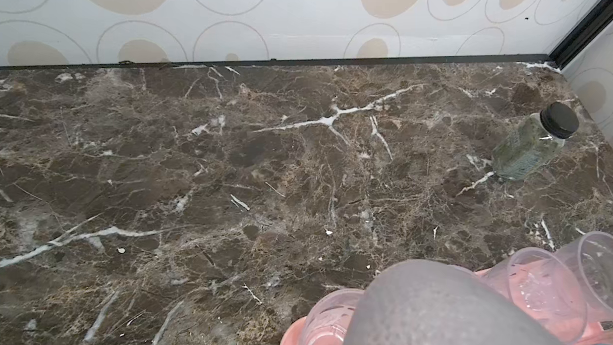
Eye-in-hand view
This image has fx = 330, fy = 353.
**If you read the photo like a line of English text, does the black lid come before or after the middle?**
after

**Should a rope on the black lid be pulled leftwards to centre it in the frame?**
yes

